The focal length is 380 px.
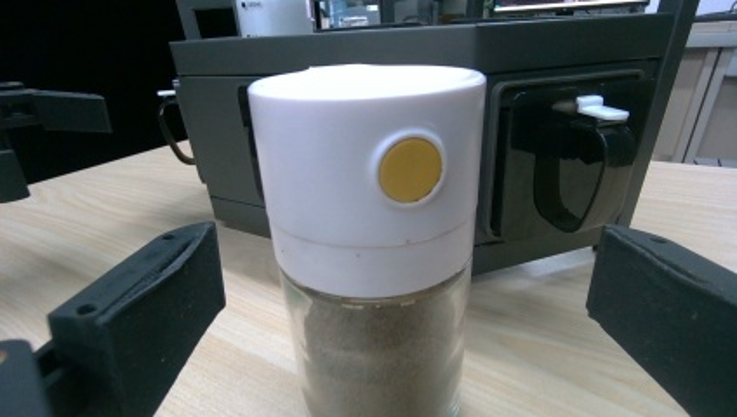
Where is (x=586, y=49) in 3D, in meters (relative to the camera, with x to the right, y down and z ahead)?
(0.111, -0.081, 0.191)

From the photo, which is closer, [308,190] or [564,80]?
[308,190]

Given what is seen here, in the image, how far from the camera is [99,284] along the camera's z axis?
6.4 centimetres

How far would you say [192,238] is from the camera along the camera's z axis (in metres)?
0.08

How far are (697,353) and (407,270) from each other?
5.8 centimetres

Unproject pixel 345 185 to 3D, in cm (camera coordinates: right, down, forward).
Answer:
(-0.5, -0.5, 8.5)

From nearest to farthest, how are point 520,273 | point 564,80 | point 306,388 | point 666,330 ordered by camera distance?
point 666,330, point 306,388, point 564,80, point 520,273

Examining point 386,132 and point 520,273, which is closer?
point 386,132

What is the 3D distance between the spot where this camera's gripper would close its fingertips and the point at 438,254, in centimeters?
1.8

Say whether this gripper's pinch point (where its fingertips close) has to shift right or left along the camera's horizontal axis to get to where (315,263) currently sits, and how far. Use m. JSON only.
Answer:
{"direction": "left", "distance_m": 0.022}

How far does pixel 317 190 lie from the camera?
8.7 centimetres

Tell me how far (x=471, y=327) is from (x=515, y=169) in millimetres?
90

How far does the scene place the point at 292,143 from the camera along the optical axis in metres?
0.08

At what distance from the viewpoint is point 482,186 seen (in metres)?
0.20

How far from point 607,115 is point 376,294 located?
0.476 feet

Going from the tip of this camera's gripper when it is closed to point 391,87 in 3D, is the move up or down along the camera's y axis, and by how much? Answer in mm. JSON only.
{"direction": "up", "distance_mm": 33}

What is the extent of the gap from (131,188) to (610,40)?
474 millimetres

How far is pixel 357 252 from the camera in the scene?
0.09 meters

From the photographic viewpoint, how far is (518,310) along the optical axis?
0.726 ft

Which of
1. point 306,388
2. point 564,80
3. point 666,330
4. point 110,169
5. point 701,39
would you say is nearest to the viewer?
point 666,330

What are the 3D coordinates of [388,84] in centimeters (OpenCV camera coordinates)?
(0.5, -2.8, 8.5)

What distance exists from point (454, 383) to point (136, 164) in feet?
1.76

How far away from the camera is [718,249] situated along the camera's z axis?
270mm

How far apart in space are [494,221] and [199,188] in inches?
13.53

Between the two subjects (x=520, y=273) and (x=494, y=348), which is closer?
(x=494, y=348)

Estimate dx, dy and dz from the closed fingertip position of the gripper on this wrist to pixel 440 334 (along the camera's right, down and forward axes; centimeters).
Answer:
(1.3, 3.2, 0.3)

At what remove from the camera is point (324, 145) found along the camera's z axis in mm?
81
